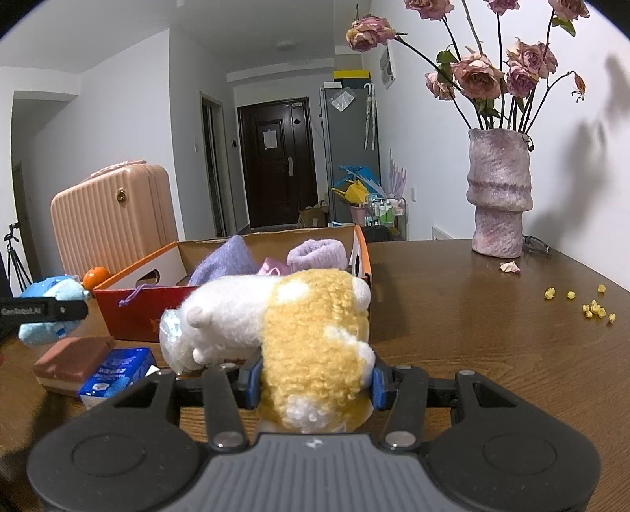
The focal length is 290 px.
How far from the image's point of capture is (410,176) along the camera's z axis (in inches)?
69.56

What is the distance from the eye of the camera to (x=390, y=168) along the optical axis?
2.315m

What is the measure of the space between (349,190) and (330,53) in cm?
256.0

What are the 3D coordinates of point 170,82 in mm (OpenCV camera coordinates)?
(-1425, -1983, 2098)

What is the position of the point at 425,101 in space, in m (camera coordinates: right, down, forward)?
(0.574, -0.962, 1.248)

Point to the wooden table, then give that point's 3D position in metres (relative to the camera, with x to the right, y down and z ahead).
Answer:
(492, 346), at (0.172, 0.061, 0.244)

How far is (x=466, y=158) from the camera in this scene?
95.3 cm

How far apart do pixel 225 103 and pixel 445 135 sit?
12.401 feet

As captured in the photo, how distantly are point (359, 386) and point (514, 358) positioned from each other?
207 millimetres

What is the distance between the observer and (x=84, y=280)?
0.451m

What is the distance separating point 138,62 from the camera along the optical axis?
1.931m

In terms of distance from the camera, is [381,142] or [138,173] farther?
[381,142]

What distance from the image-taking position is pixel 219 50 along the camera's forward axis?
2.712 m

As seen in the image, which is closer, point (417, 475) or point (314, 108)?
point (417, 475)

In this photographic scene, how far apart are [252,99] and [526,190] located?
478.1 centimetres

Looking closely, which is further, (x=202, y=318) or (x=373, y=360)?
(x=202, y=318)

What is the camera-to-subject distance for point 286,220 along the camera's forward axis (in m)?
4.825

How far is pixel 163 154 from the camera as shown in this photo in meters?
2.351
